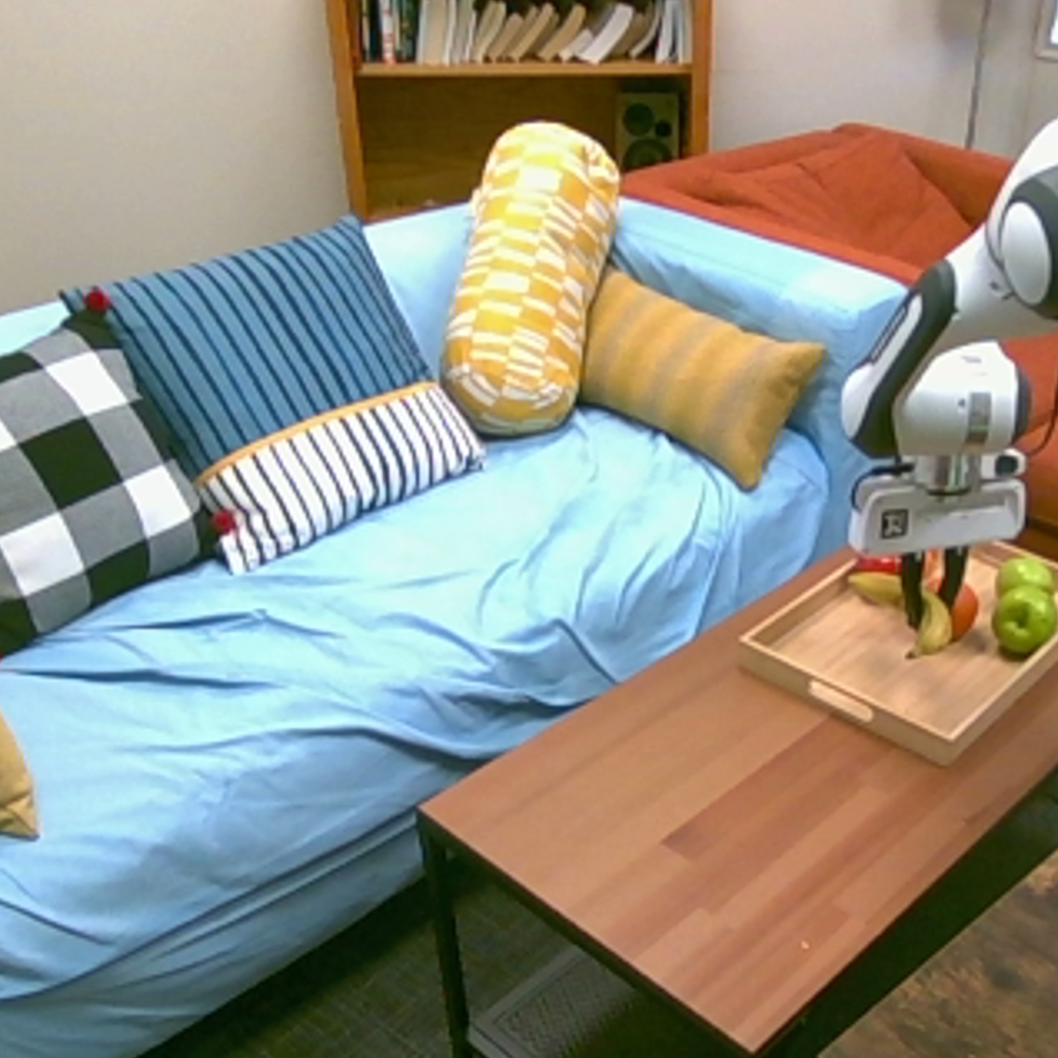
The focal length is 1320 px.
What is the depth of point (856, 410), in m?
1.25
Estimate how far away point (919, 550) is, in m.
1.43
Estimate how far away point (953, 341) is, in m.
1.12
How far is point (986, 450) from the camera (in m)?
1.28
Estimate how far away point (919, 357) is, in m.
1.14
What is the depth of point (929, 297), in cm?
111.0
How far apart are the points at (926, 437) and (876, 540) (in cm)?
16.9
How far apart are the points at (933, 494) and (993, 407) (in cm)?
16.1
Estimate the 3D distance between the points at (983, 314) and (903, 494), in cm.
32.2
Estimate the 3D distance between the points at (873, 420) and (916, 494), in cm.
17.6
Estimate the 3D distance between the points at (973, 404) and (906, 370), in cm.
11.0
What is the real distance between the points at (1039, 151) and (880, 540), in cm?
49.4
